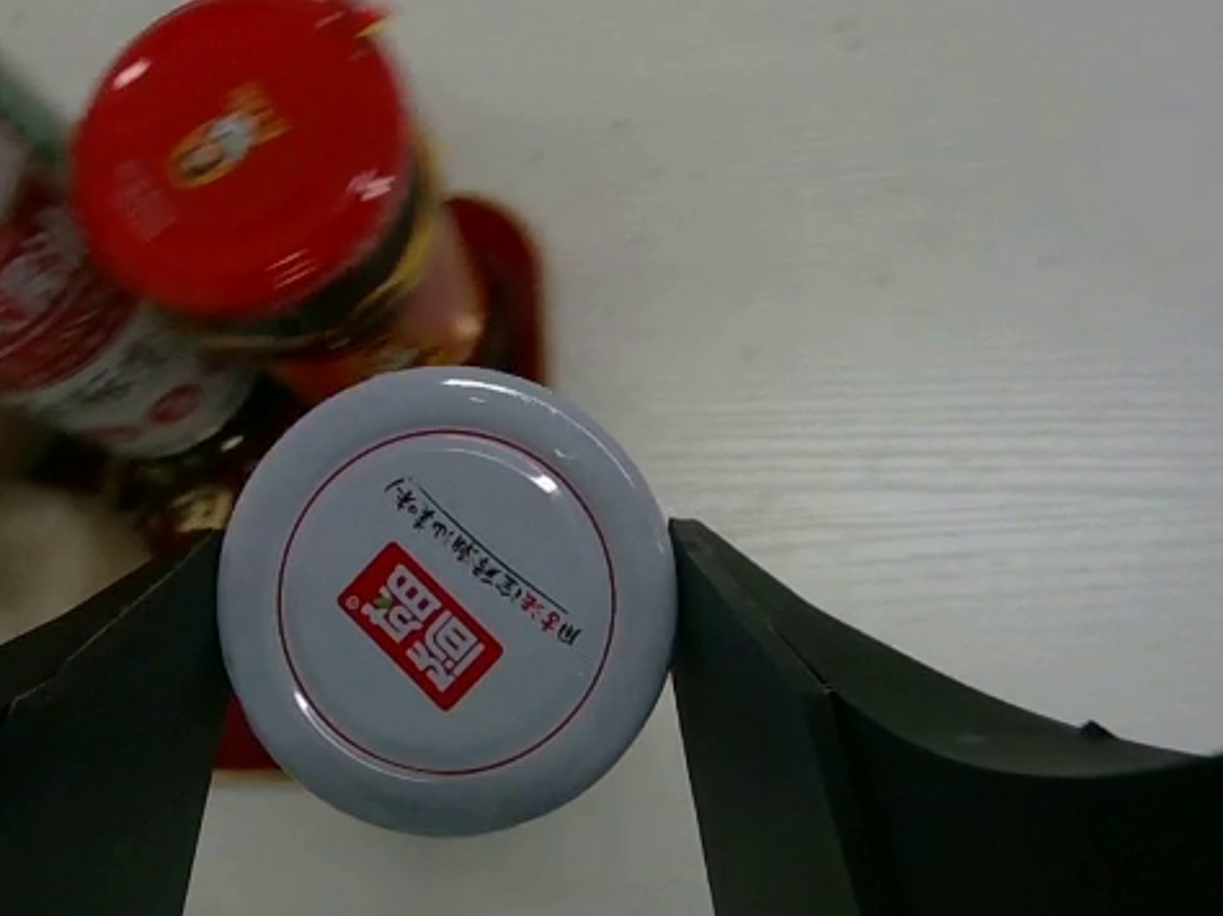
Question: Please check if the white-lidded jar @ (445,597)'s width goes beyond 10 centimeters. Return a boolean.
Answer: False

Question: Estimate, in the real 3D scene, the distance from the white-lidded jar @ (445,597) to the red-lidded jar @ (241,150). I need it in cm.
Answer: Approximately 10.1 centimeters.

Question: The white-lidded jar @ (445,597) is how far from the camera? I need it in cm.
Answer: Approximately 12.3 centimeters.

Question: For this image, determine the depth of the red-lidded jar @ (241,150). I need it in cm.
Answer: Approximately 18.4 centimeters.

